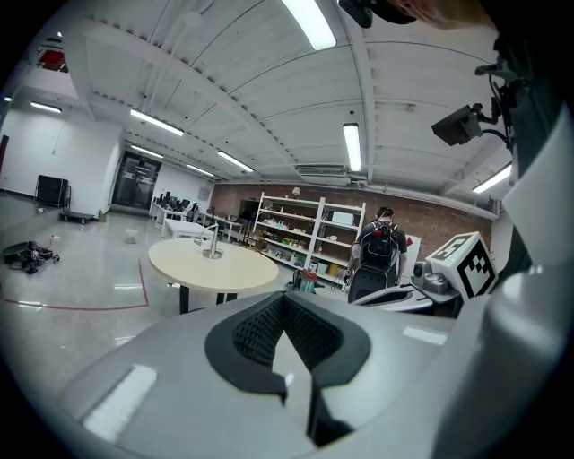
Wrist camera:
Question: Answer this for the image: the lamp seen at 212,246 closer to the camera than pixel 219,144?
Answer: Yes

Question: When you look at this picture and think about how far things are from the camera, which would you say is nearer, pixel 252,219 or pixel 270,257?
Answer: Pixel 270,257

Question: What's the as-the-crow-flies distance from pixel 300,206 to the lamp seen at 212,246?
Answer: 3.6 m

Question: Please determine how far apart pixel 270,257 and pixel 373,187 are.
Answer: 3.5 m

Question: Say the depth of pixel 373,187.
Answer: 3.0 m

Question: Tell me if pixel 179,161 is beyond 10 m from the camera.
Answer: No

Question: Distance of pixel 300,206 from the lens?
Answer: 4.3 m

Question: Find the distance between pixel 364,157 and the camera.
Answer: 2.4 m

